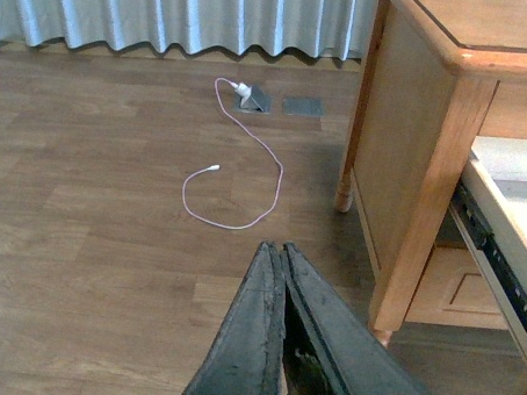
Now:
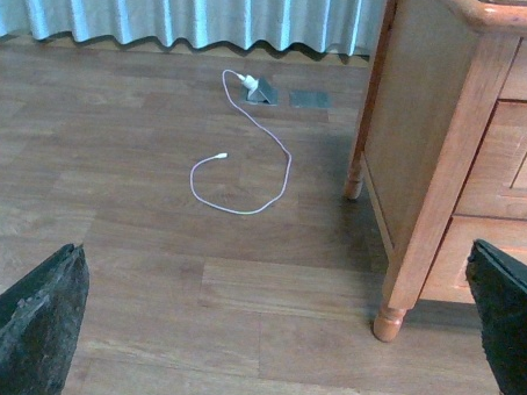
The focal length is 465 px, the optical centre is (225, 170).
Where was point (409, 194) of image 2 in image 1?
[394, 220]
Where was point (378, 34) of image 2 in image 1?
[366, 53]
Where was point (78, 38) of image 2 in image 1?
[71, 45]
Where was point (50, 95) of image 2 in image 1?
[43, 105]
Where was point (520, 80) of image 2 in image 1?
[499, 119]
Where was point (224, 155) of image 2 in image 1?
[216, 166]
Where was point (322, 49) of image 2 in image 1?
[315, 54]
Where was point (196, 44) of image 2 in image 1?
[190, 50]
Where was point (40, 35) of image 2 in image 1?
[33, 41]
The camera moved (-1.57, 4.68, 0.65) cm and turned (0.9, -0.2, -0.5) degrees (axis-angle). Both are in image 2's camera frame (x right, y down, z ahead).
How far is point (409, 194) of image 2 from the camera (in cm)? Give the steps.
Same point in image 1: (394, 220)
Lens distortion: small
With the camera's turn undone = (394, 220) rotated by (-0.9, 0.2, 0.5) degrees = (396, 229)
Shift in y = 229 - 194 = 35 px
Pixels from centre = 229 - 170 = 59 px
Depth = (focal length * move down - pixels from centre * move ahead) / shift = (465 * 4.68 - 59 * 0.65) / 35 = (2176.2 - 38.35) / 35 = 2137.85 / 35 = 61.1 cm
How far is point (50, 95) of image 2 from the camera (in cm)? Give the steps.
Same point in image 1: (43, 105)
Lens distortion: small
With the camera's turn undone = (43, 105) rotated by (-0.9, 0.2, 0.5) degrees = (46, 111)
Shift in y = 111 - 95 = 16 px
Pixels from centre = 111 - 170 = -59 px
Depth = (focal length * move down - pixels from centre * move ahead) / shift = (465 * 4.68 - (-59) * 0.65) / 16 = (2176.2 - (-38.35)) / 16 = 2214.55 / 16 = 138.4 cm
